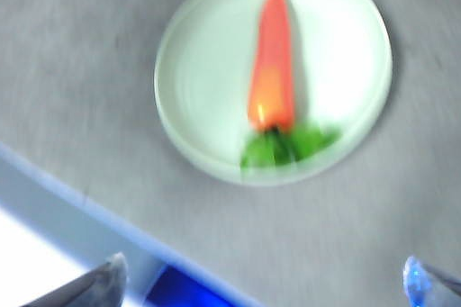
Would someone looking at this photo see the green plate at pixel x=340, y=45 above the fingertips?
Yes.
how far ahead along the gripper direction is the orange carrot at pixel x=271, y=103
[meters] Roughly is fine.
Looks like 0.20 meters.
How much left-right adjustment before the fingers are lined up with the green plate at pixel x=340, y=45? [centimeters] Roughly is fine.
Should be 6 centimeters right.
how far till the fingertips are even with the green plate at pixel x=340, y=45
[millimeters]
Looks like 253 millimeters.
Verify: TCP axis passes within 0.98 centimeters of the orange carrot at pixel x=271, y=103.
no
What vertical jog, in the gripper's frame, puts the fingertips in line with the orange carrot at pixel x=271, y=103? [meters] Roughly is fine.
Shift 0.02 meters up.
